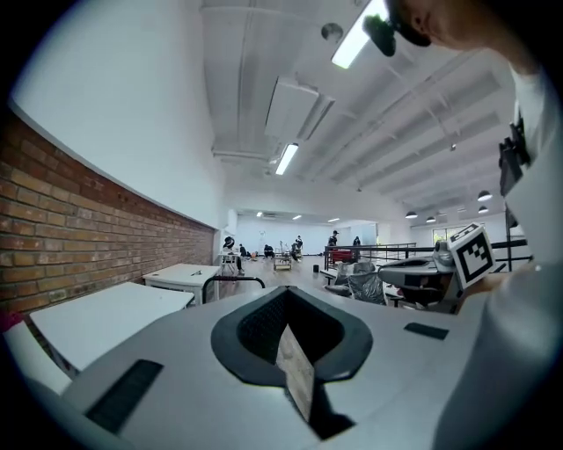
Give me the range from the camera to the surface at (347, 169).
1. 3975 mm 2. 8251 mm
1.

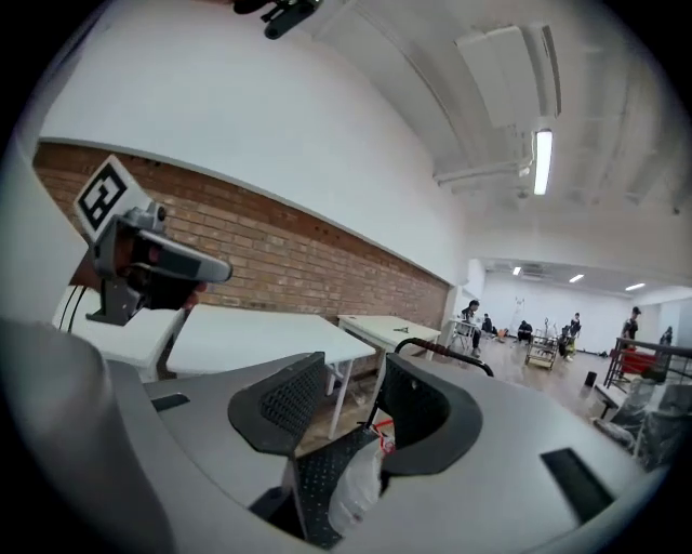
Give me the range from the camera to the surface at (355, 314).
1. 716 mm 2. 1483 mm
2.

